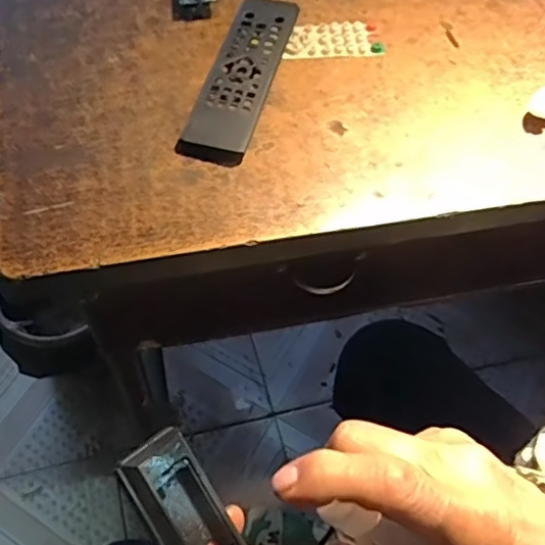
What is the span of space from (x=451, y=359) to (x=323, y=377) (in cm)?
49.8

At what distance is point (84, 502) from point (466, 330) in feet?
2.538

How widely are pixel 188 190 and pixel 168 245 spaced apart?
0.128 ft

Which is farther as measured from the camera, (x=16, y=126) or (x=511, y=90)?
(x=511, y=90)

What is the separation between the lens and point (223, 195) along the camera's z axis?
340 mm

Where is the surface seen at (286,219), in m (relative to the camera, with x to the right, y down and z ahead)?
(0.006, -0.029, 0.336)

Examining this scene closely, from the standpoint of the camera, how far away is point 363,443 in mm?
268

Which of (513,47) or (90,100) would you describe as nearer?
(90,100)

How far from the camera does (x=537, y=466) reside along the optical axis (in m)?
0.321

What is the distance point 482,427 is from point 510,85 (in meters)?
0.371

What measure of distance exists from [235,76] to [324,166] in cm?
8.6

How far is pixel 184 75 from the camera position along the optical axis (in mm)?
389

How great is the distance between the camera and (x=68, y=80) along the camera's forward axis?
381 millimetres

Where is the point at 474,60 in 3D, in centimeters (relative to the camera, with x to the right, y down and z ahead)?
(13.1, -14.1, 41.8)

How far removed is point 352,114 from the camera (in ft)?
1.253

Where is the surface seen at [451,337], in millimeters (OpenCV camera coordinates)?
(338, 126, 1197)

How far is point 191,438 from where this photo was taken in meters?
1.068

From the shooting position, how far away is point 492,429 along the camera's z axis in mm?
638

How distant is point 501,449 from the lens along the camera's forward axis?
63.7 centimetres

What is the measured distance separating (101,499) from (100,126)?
2.669 feet
